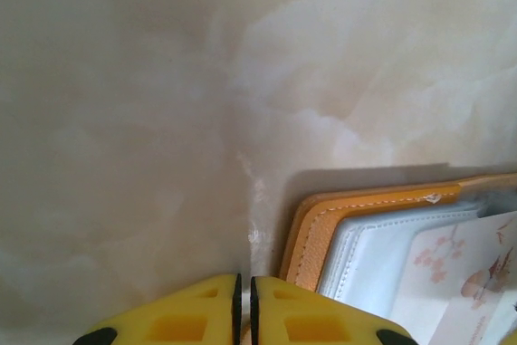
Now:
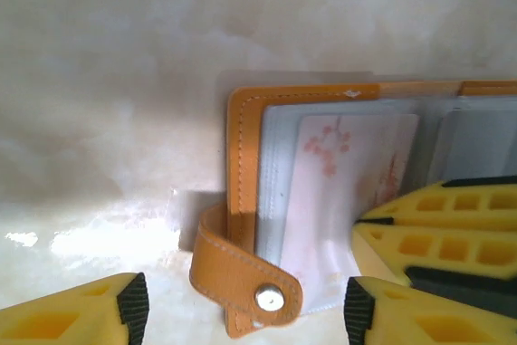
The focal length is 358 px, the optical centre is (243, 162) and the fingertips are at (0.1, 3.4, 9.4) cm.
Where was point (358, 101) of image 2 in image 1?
[439, 206]
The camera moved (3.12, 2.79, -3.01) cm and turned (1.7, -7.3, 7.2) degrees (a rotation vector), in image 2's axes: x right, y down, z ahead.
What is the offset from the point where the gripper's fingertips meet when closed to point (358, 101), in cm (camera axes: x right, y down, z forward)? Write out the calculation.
Match in image 1: (439, 206)
Lens distortion: small
Corrected for the turn = (439, 206) rotated by (-1.7, 7.3, -7.2) degrees = (509, 191)
Shift in x = 509 - 358 = 151 px
Pixels from centre = 509 - 243 = 266 px
Depth = (focal length × move right - pixels from centre × move ahead) / shift = (358 × 3.12 - 266 × (-3.01)) / 151 = (1116.96 - (-800.66)) / 151 = 1917.62 / 151 = 12.7 cm
Right of the camera = (x - centre x) × depth / focal length = (358 - 243) × 12.7 / 358 = 4.1 cm
Down from the camera = (y - centre y) × depth / focal length = (101 - 162) × 12.7 / 358 = -2.2 cm
From the fingertips = (right, down, depth) - fingertips = (4.1, -2.2, 12.7) - (0.1, 3.4, 9.4) = (4.0, -5.6, 3.3) cm
Is that point where the fingertips would close? no
